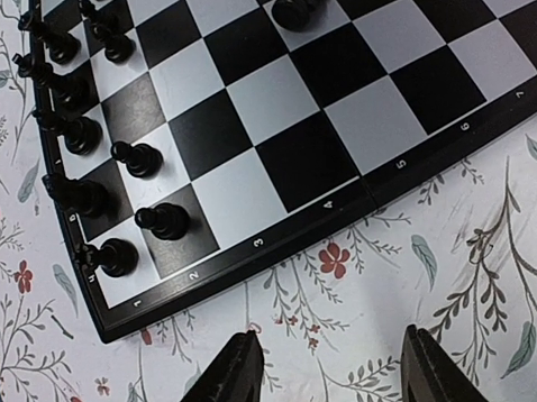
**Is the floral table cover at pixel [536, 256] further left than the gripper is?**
no

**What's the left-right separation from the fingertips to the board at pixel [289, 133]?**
My estimate is 0.6 inches left.

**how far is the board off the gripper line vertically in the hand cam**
I'd say 1.1 inches up.

